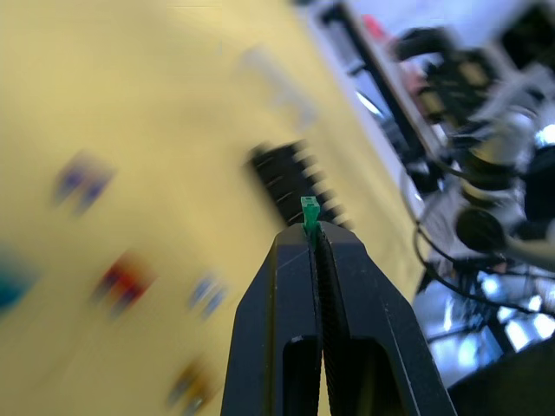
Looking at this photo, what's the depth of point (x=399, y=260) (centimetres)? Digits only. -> 45
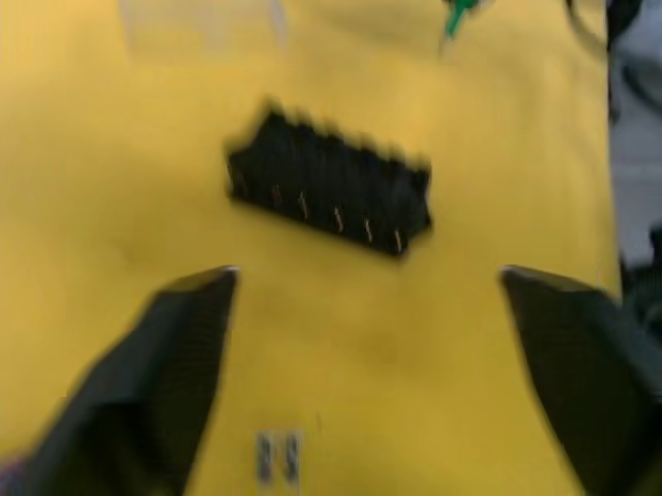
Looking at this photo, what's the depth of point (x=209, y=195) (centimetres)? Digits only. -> 21
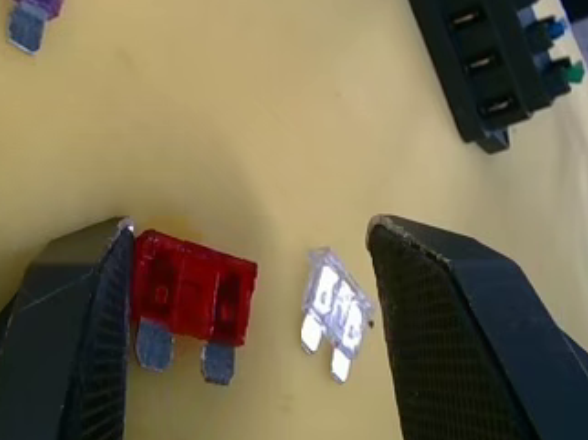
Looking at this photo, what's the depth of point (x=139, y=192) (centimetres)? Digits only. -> 10
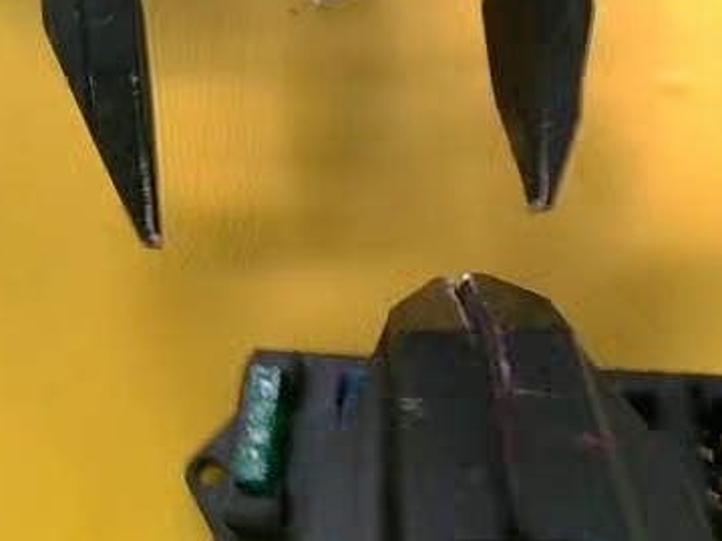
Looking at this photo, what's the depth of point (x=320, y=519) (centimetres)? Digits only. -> 6
